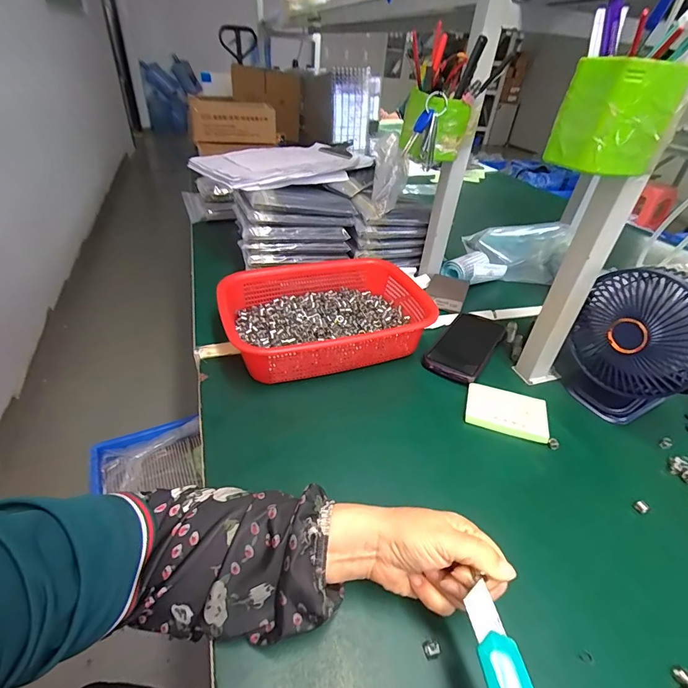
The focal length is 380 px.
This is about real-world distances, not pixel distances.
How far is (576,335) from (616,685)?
354 millimetres

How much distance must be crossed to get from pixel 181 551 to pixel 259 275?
15.96 inches

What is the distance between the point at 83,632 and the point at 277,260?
0.55 meters

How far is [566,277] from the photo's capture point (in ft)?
1.47

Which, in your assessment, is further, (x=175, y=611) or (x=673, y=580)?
(x=673, y=580)

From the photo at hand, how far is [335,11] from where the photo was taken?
1.25 m

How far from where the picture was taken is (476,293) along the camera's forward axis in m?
0.77

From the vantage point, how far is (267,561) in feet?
0.90

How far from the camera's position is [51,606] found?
0.21 m

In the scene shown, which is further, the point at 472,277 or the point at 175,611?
the point at 472,277

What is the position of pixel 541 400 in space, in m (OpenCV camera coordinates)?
(0.256, 0.073, 0.494)

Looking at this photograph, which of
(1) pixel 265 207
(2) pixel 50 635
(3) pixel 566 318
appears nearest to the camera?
(2) pixel 50 635

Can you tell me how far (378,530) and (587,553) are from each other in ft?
0.74

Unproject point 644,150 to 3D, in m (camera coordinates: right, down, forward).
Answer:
(0.268, -0.172, 0.339)

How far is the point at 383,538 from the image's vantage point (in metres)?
0.28

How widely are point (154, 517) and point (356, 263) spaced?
473mm

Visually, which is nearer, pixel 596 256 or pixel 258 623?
pixel 258 623

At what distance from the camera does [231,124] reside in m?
1.29

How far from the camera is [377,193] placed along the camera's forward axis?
0.68 metres

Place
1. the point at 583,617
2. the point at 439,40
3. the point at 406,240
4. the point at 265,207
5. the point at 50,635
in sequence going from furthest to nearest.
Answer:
the point at 406,240
the point at 265,207
the point at 439,40
the point at 583,617
the point at 50,635

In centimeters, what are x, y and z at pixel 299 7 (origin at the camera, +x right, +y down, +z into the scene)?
(-18.2, -138.4, 156.5)

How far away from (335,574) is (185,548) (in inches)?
4.42

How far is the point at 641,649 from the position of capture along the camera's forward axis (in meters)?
0.30
